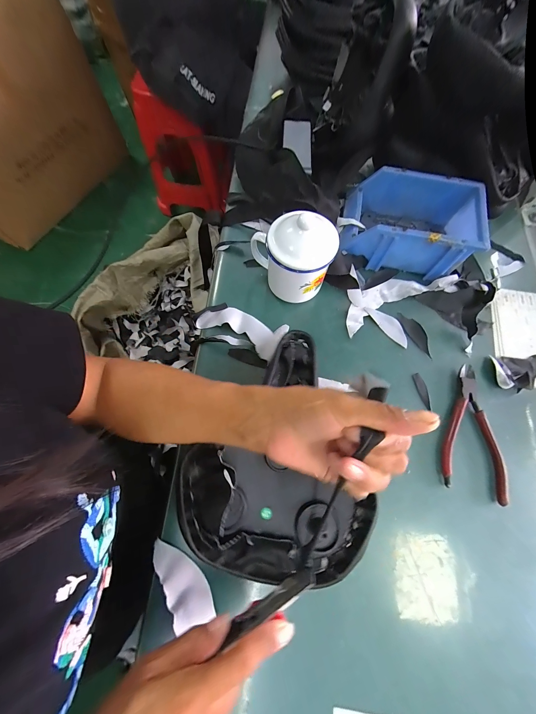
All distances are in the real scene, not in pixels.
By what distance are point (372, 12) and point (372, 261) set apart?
1.032ft

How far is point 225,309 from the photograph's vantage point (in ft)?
1.202

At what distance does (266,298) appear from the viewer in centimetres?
38.8

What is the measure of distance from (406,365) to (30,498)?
1.254 feet

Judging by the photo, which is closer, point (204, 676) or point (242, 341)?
point (204, 676)

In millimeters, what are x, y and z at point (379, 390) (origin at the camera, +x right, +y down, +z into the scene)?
(79, 24, 185)

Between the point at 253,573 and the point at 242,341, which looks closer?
the point at 253,573

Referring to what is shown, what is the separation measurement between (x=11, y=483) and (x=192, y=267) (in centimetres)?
74.2

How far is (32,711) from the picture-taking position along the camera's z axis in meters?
0.130

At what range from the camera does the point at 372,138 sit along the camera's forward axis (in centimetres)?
39.5

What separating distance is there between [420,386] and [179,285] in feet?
2.496

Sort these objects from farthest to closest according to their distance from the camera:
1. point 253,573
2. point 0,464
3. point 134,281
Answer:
point 134,281, point 253,573, point 0,464

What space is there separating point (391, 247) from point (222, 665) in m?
0.444

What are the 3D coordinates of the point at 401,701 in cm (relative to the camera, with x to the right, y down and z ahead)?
(12.4, 32.1, 24.3)

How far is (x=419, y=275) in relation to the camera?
40.3cm

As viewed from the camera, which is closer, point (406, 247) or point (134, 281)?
point (406, 247)

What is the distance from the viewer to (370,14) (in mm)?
346

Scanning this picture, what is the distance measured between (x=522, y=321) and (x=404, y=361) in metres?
0.194

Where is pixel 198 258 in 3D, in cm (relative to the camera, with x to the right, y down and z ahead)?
(-20.7, -29.2, 77.1)

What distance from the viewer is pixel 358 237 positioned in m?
0.357

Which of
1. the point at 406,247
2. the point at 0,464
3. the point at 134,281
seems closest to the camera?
the point at 0,464

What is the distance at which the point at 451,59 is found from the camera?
0.322m

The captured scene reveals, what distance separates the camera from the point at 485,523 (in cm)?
29.9
